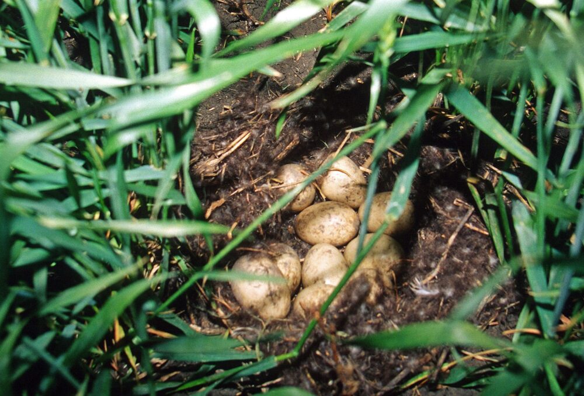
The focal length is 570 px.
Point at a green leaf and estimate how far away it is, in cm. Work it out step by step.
Position in the image: (138, 227)
Opposite edges: (38, 220), (229, 229)
Apparent size = √((229 - 38)² + (229 - 220)²) = 191 px
True size ≈ 10.0 cm
Distance from the camera = focal length × true size / apparent size = 570 × 10.0 / 191 = 29.8 cm
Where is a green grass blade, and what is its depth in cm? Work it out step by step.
Position in the image: (205, 84)
Opposite edges: (110, 121), (336, 32)
Apparent size = √((336 - 110)² + (121 - 32)²) = 243 px
True size ≈ 12.5 cm
Distance from the camera = focal length × true size / apparent size = 570 × 12.5 / 243 = 29.3 cm
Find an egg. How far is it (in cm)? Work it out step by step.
Position in the image: (261, 289)
Opposite edges: (242, 256), (279, 318)
Apparent size = √((279 - 242)² + (318 - 256)²) = 72 px
True size ≈ 6.0 cm
Distance from the camera = focal length × true size / apparent size = 570 × 6.0 / 72 = 47.5 cm
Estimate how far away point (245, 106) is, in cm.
60.9
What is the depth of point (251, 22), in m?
0.657
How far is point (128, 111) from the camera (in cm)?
29.8
